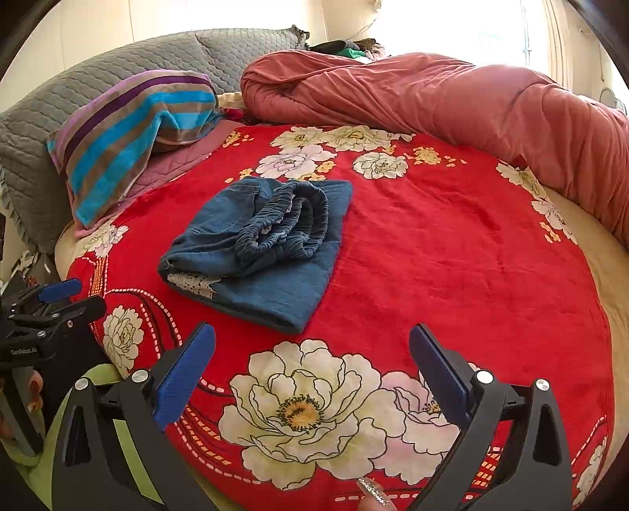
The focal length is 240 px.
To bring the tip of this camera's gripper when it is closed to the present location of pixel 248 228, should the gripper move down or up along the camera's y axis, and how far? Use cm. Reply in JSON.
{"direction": "up", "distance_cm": 6.4}

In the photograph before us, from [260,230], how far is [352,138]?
0.413 m

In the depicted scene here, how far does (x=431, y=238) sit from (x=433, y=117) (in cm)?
39.1

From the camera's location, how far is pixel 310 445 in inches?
5.04

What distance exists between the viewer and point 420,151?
0.443 metres

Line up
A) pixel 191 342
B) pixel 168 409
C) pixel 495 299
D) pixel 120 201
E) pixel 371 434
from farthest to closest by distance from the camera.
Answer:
pixel 120 201 > pixel 495 299 > pixel 371 434 > pixel 191 342 > pixel 168 409

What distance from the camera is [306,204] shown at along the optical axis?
0.266m

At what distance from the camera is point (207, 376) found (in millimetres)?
172

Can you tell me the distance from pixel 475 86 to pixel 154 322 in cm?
77.9

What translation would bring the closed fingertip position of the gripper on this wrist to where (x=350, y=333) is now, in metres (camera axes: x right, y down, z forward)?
(0.030, 0.026, 0.063)

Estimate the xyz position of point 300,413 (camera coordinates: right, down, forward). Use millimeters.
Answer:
(-9, 109, 145)

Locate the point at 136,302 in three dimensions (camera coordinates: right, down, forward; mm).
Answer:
(-221, 55, 240)

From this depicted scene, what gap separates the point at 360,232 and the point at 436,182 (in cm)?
19.9

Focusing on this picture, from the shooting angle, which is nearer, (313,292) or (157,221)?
(313,292)

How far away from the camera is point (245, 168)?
47.6 cm

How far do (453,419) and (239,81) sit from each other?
145.5 cm

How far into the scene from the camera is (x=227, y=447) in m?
0.130

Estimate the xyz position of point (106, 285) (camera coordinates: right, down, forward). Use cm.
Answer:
(-31.3, 4.1, 26.7)

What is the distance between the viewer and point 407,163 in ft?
1.360

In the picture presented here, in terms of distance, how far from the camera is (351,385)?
156mm

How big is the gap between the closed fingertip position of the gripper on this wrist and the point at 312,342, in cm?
6.7

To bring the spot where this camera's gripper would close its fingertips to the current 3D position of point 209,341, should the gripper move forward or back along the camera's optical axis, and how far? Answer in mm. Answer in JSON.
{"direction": "back", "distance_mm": 25}

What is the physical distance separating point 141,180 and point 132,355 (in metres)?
0.544

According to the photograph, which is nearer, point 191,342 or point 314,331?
point 191,342

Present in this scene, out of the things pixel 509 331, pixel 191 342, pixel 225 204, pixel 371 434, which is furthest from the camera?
pixel 225 204

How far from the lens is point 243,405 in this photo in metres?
0.153

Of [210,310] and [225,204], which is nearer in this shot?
[210,310]
